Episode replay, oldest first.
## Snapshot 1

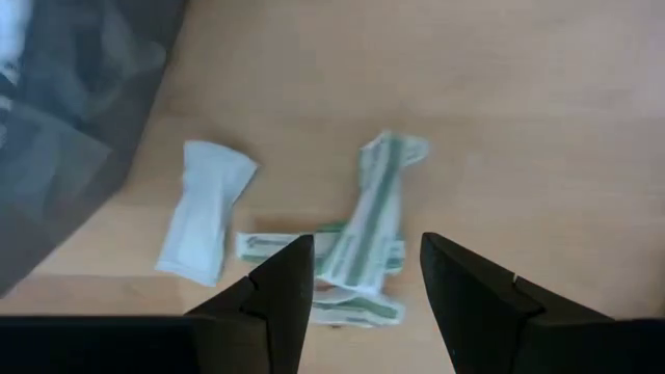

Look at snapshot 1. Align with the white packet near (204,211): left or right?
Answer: Left.
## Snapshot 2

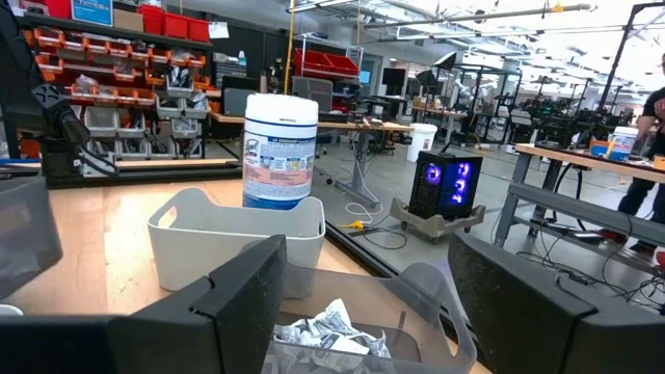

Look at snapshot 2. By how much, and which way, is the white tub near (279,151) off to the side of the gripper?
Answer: 3.6 in to the left.
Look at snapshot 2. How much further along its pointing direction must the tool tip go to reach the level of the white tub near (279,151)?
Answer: 15.0 in.
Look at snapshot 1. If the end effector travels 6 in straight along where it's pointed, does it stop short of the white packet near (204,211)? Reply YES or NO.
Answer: NO.
